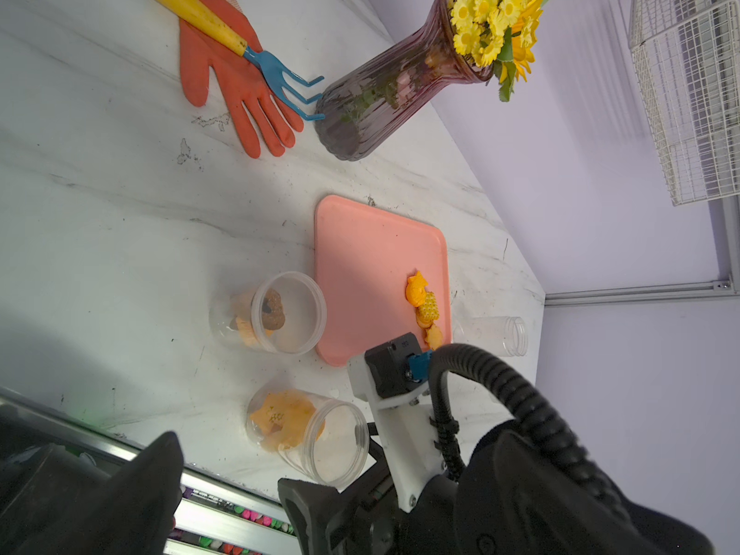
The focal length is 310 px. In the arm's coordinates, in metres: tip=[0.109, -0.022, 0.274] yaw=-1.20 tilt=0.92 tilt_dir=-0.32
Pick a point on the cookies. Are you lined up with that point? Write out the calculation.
Cookies: at (284, 418)
Spot straight below the gripper: (163, 374)
Gap right in the picture ≈ 0.096 m
Gap up in the picture ≈ -0.040 m
Picture right, in the arm's axes = (cos(yaw), sin(yaw)) = (cos(-1.20), sin(-1.20)) = (0.362, -0.932)
Picture up, in the arm's axes = (-sin(yaw), cos(yaw)) = (0.932, 0.362)
Move = gap right × picture right + gap up × picture up = 0.096 × (0.362, -0.932) + (-0.040) × (0.932, 0.362) = (-0.003, -0.104) m
New position = tip + move = (0.109, -0.022) + (-0.003, -0.104) = (0.106, -0.126) m
Distance to move = √((-0.003)² + (-0.104)²) = 0.104 m
Lined up (within 0.02 m)? 0.104 ≥ 0.02, so no
